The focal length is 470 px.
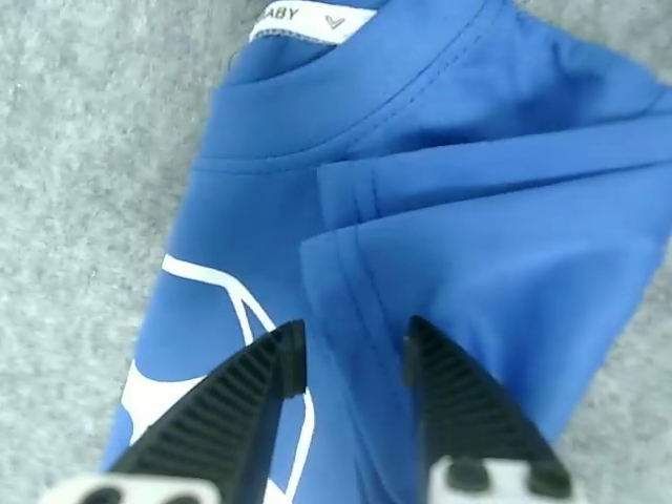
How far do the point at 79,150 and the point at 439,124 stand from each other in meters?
0.12

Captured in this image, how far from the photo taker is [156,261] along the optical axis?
16.2 centimetres

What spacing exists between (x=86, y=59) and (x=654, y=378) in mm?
203

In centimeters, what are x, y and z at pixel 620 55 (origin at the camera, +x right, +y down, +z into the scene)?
(7.3, -5.0, 12.0)

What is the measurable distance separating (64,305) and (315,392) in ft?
0.33

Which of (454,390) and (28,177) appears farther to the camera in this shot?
(28,177)

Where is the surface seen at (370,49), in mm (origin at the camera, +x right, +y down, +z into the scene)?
(10, -54, 127)

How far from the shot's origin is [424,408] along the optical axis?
93mm

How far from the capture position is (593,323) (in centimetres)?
11.3

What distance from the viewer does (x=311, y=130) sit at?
127 mm

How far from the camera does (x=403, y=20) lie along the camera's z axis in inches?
4.89

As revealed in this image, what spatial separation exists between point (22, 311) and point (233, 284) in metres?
0.09

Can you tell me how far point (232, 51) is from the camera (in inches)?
5.85

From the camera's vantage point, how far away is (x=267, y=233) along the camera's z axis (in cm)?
13.5

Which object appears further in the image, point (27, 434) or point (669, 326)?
point (27, 434)

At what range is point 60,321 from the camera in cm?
17.2

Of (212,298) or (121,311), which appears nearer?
(212,298)
